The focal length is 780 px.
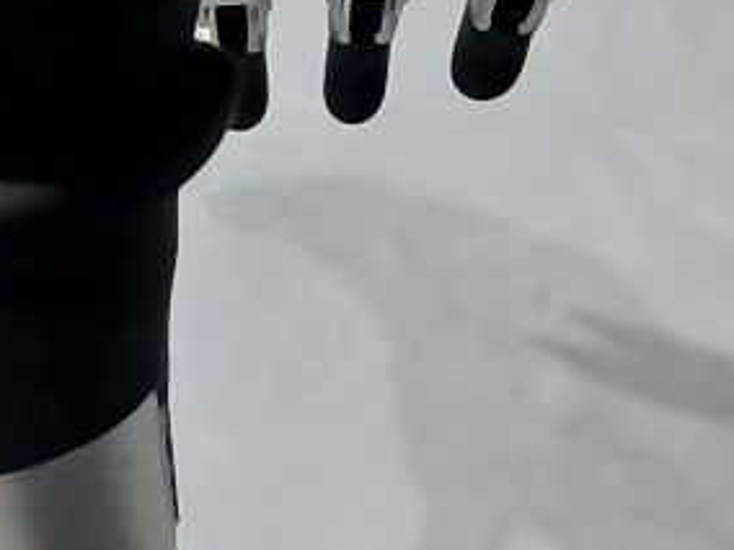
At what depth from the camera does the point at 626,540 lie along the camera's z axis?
0.809 ft

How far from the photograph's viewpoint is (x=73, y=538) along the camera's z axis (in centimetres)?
6.1

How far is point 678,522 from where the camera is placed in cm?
25.9

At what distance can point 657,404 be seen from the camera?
0.26 metres

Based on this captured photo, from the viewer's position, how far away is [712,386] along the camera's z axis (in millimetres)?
272
